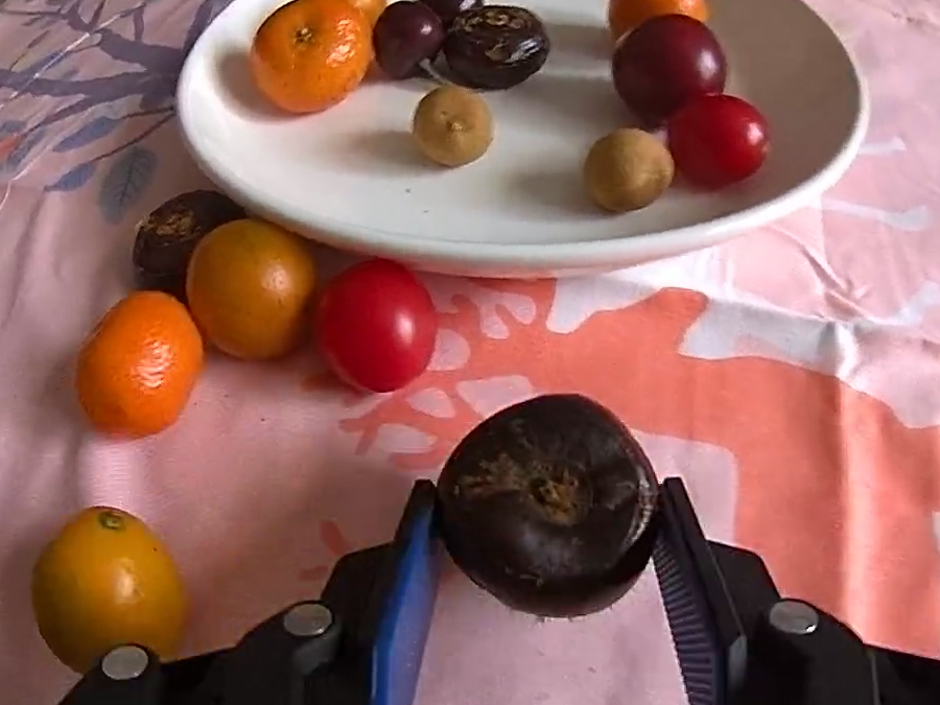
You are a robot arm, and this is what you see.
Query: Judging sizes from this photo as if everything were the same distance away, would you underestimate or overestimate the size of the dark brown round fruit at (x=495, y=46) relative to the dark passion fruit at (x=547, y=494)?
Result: underestimate
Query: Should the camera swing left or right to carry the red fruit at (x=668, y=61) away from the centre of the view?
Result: left
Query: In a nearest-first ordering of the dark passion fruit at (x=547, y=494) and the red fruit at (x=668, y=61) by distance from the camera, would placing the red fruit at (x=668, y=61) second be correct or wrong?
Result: correct
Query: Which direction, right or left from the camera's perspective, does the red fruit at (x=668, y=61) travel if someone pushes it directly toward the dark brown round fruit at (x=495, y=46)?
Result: left
